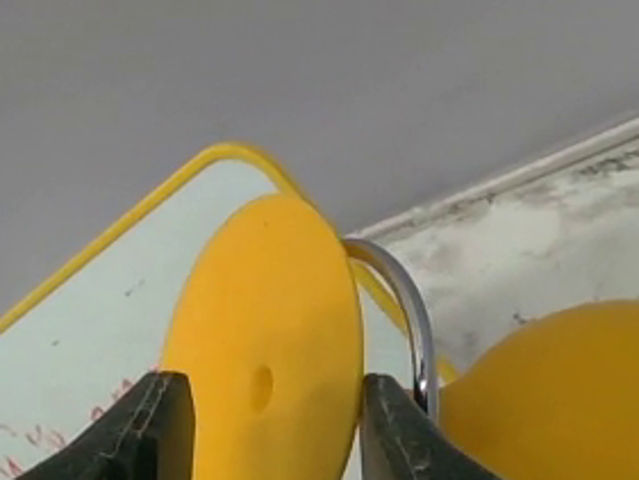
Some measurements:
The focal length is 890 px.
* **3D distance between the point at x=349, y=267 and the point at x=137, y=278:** 28.9 centimetres
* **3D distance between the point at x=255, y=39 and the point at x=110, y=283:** 13.7 centimetres
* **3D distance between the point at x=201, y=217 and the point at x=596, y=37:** 22.2 centimetres
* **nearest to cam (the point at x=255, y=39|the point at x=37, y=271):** the point at x=255, y=39
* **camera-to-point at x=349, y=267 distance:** 14.8 centimetres
